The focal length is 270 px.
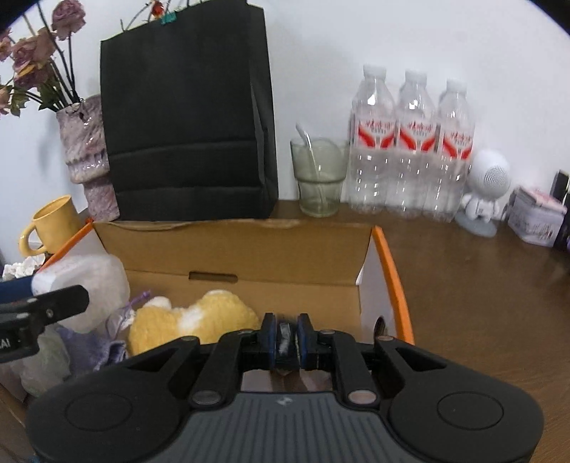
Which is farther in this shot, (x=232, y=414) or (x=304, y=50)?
(x=304, y=50)

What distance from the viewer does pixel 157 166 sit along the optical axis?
1.105 feet

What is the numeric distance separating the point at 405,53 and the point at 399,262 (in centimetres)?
31.6

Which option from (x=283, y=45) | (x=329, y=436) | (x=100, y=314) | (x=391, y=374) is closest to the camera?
(x=329, y=436)

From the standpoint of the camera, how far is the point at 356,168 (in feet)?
1.198

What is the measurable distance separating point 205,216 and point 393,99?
0.323 m

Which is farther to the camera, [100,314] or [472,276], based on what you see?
[472,276]

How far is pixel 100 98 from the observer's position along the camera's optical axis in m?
0.305

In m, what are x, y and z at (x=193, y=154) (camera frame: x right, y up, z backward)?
(-0.123, 0.136, -0.320)

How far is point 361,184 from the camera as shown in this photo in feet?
1.249

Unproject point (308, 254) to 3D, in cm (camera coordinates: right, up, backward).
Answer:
(2.2, 0.2, -25.3)

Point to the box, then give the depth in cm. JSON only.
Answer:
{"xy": [231, 249], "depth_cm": 26.1}

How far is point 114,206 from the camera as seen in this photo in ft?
1.381

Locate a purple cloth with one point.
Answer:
[89, 347]

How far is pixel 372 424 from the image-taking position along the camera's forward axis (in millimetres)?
46

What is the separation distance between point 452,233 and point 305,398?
39.4 centimetres

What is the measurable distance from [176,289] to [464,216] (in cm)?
44.7

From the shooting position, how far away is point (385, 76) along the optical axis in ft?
0.940

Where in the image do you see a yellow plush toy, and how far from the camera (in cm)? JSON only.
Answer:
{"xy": [199, 320], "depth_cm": 16.2}

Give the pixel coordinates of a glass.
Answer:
(319,176)

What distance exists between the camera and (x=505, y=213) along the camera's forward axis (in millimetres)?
382
